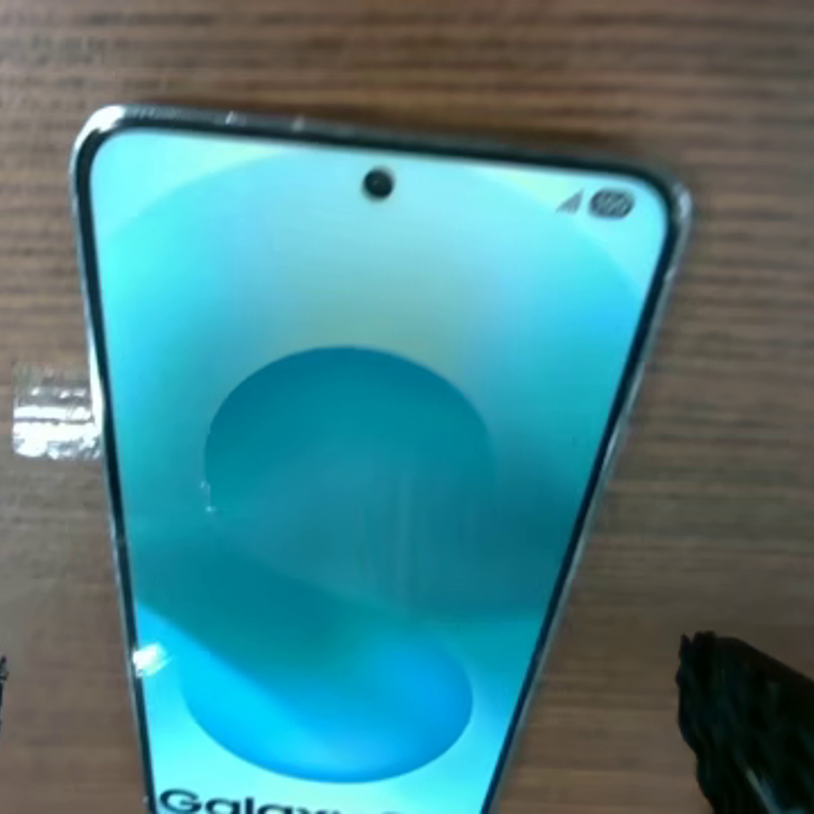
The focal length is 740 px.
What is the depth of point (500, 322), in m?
0.09
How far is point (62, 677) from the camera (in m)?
0.14
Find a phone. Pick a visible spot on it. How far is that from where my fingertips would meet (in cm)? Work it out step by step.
Where the fingertips would meet: at (348, 668), depth: about 9.5 cm
Phone: at (371, 295), depth: about 9.2 cm
Forward = object depth - fingertip depth = 9.2 - 9.5 = -0.3 cm
Right of the fingertips: about 0.3 cm
Down from the fingertips: about -4.8 cm
Straight-line distance = sqrt(forward^2 + right^2 + down^2) = sqrt((-0.3)^2 + 0.3^2 + (-4.8)^2) = 4.8 cm
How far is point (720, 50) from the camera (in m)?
0.08
